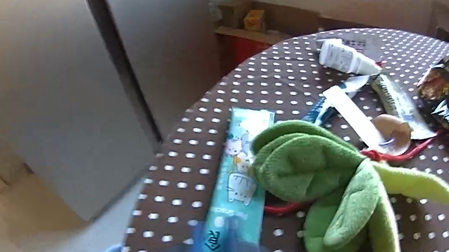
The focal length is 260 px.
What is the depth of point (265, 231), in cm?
12.8
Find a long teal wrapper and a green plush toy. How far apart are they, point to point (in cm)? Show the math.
Long teal wrapper: pixel (237, 202), depth ≈ 13.3 cm
Green plush toy: pixel (301, 162), depth ≈ 12.3 cm
Offset in the image plane ≈ 3.7 cm
Depth offset = 13.3 − 12.3 = 1.0 cm
Straight-line distance = √(offset in the image plane² + depth offset²) = √(3.7² + 1.0²) = 3.8 cm
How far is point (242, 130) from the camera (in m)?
0.16
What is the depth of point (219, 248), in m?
0.12
